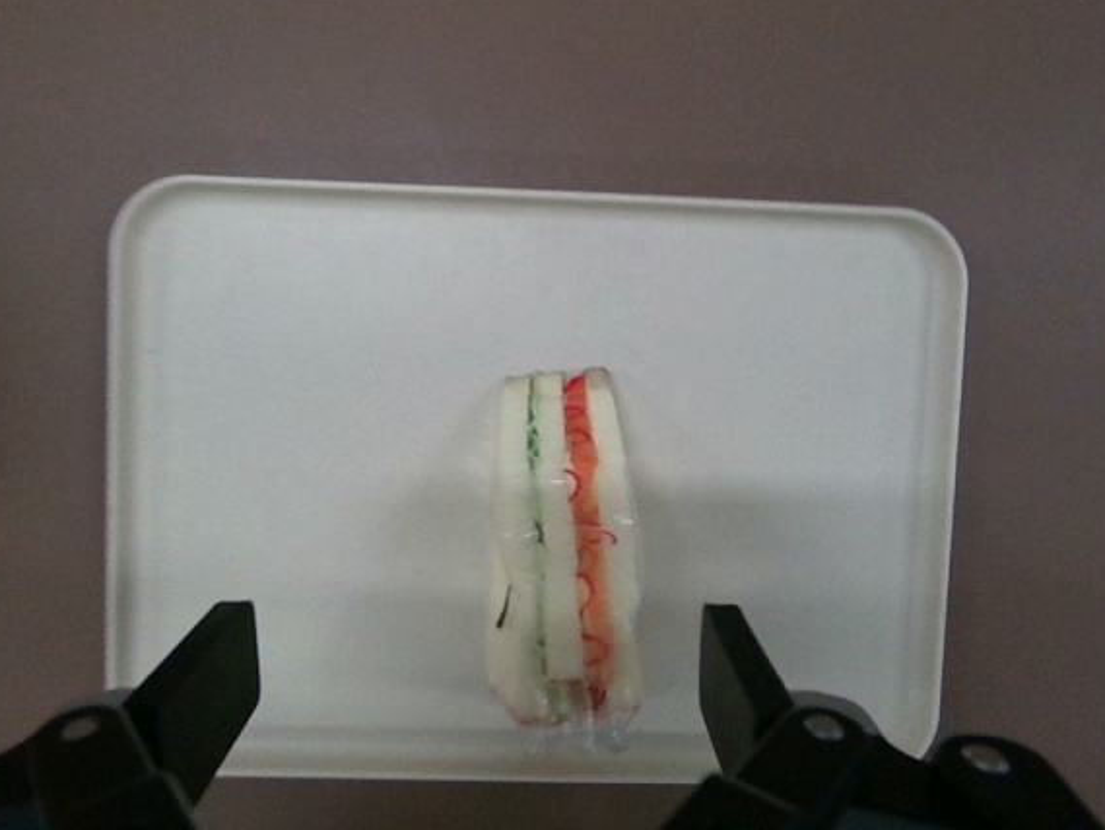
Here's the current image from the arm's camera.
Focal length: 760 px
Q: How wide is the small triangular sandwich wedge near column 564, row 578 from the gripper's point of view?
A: 2.0 in wide.
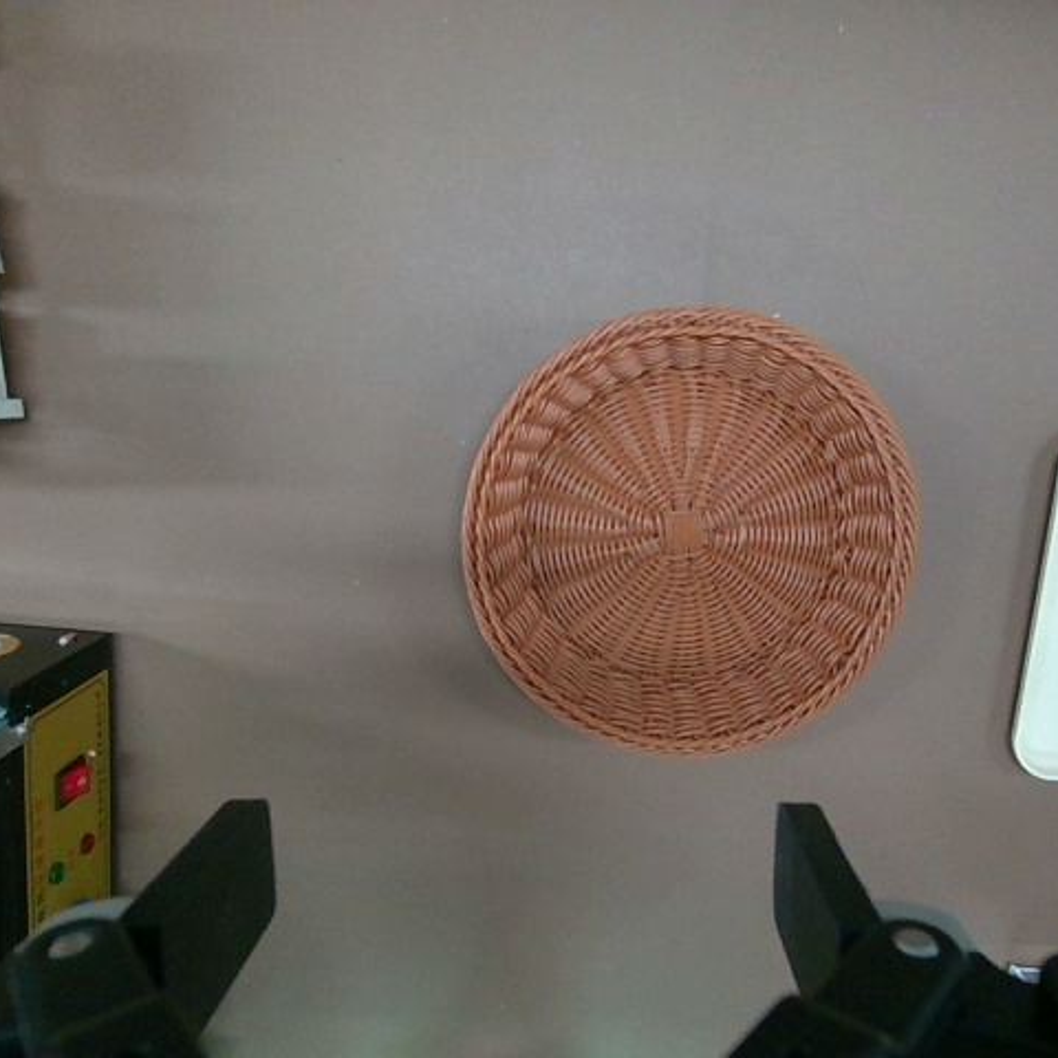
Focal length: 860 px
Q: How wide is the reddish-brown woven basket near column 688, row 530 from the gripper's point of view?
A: 11.4 in wide.
